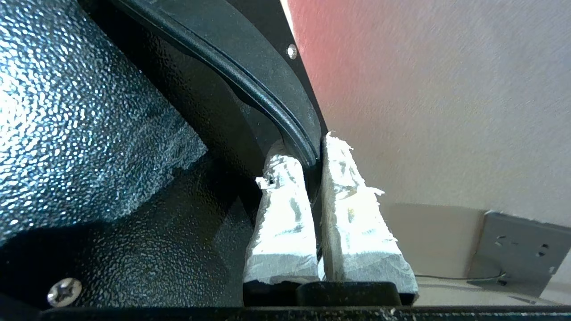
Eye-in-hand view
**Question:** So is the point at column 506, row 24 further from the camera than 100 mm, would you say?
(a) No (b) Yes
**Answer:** b

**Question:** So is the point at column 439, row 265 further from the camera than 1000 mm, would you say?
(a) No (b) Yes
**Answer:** a

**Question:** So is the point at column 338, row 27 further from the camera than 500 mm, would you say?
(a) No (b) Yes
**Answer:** a

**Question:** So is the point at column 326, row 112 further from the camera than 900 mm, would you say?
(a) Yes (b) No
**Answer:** b

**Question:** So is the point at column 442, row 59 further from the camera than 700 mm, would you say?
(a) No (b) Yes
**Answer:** a

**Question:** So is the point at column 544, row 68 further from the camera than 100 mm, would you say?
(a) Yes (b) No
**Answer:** a

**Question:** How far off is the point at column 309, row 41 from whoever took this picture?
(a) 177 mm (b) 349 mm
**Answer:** b

